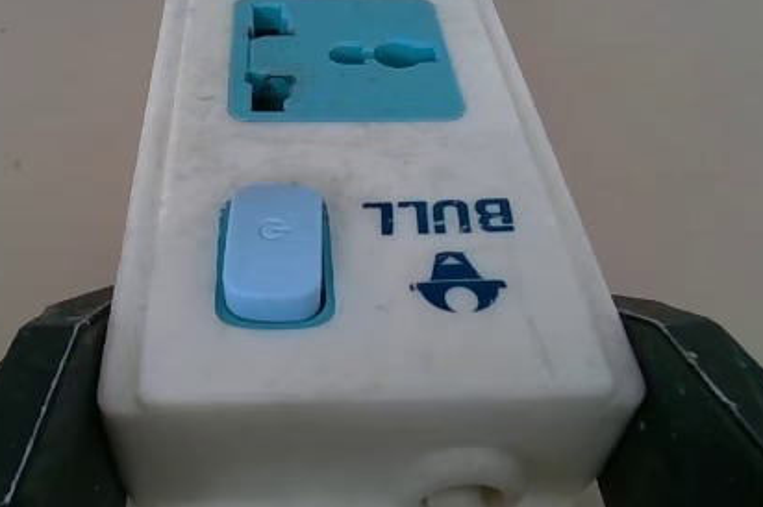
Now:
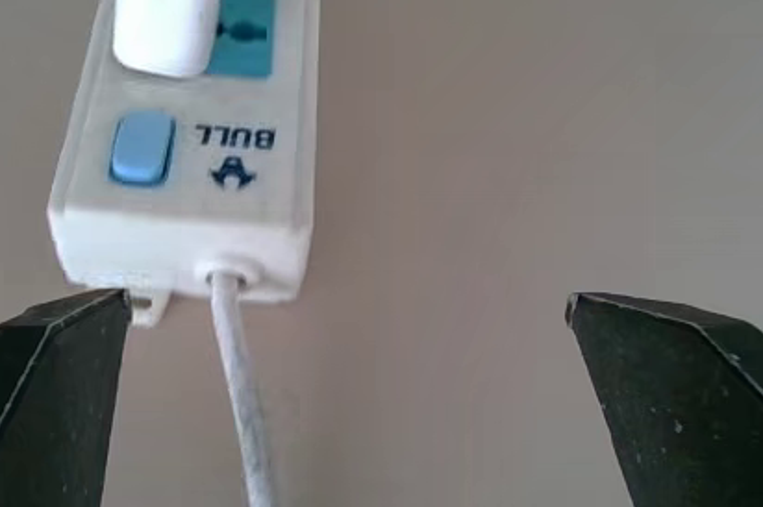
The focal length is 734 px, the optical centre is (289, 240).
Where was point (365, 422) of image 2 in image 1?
out of view
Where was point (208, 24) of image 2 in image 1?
moved
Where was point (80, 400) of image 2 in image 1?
on the gripper
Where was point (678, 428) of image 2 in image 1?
on the gripper
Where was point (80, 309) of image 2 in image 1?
on the gripper
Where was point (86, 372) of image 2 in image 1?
on the gripper
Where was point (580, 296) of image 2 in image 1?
on the gripper
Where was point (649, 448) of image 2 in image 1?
on the gripper
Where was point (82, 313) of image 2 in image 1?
on the gripper
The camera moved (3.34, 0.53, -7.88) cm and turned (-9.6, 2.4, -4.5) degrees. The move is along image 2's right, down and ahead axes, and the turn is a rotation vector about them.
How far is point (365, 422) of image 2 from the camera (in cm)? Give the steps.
In image 1: out of view, so can't triangulate
Depth by eye ≈ 18.2 cm
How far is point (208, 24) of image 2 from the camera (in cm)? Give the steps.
In image 1: it moved, so can't triangulate
Depth by eye ≈ 16.9 cm
